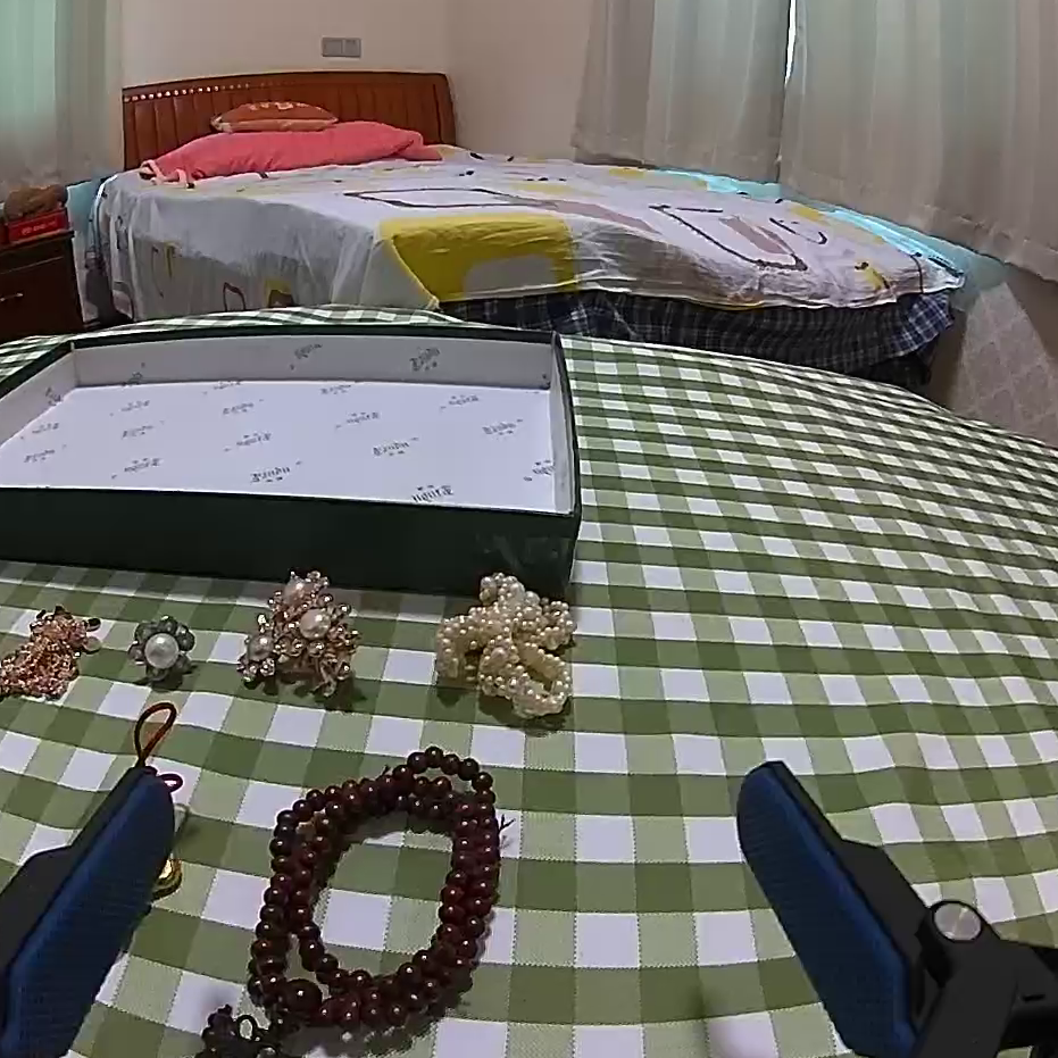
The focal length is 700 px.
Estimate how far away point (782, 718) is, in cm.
19.6
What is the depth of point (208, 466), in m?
0.32
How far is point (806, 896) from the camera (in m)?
0.08
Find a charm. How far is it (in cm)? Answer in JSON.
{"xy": [305, 636], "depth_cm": 20.3}
